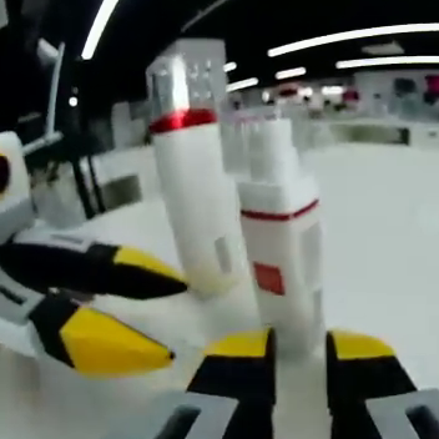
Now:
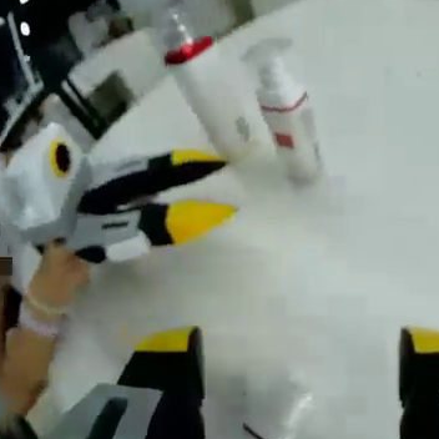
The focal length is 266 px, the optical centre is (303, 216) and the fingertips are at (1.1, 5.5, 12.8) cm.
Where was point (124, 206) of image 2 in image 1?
[51, 289]
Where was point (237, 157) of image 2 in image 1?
[207, 292]
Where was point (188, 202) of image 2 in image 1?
[100, 315]
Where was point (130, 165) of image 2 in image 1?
[71, 240]
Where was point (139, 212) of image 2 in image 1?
[42, 297]
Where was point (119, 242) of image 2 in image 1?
[2, 318]
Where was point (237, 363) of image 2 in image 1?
out of view
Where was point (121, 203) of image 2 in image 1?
[52, 287]
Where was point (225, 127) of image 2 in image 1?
[199, 241]
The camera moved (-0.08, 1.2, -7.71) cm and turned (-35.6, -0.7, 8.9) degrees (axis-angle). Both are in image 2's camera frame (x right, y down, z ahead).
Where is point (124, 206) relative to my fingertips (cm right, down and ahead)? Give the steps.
Same point in image 1: (51, 289)
Lens distortion: too large to triangulate
Depth by eye ≈ 23.4 cm
Right of the camera ≈ -19.0 cm
Down from the camera ≈ -1.0 cm
From the fingertips = (right, down, depth) − fingertips = (-19.0, -1.0, 23.4) − (1.1, 5.5, 12.8) = (-20.1, -6.5, 10.6) cm
Would closing now pinch that exact spot? no
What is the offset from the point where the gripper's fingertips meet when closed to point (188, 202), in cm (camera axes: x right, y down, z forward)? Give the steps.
Same point in image 1: (100, 315)
Lens distortion: too large to triangulate
Depth by eye ≈ 17.5 cm
Right of the camera ≈ -8.1 cm
Down from the camera ≈ -0.9 cm
From the fingertips = (right, down, depth) − fingertips = (-8.1, -0.9, 17.5) − (1.1, 5.5, 12.8) = (-9.2, -6.4, 4.7) cm
Would closing now pinch that exact spot? no
